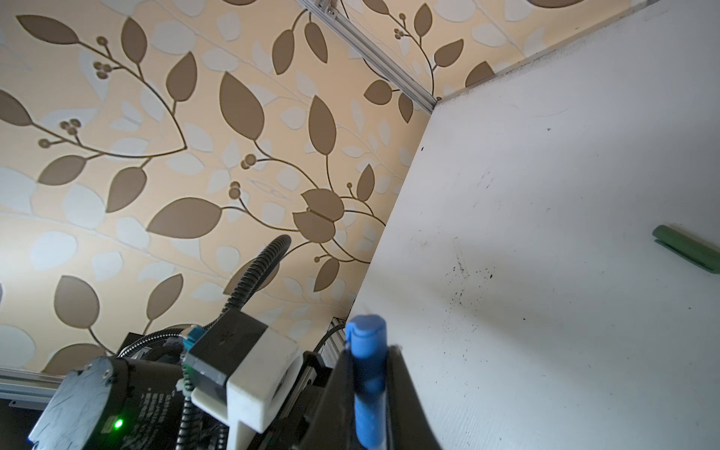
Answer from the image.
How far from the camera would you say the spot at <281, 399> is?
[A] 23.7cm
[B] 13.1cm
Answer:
B
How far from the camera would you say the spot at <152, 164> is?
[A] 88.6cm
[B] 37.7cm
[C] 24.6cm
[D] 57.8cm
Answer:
D
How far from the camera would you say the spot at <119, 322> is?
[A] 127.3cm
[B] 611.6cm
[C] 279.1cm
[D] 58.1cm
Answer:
D
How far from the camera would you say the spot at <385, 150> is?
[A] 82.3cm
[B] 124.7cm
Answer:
A
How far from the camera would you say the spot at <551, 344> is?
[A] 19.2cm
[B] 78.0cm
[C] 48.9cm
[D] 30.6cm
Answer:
D
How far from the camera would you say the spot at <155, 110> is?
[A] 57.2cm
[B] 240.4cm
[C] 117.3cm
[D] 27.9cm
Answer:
A
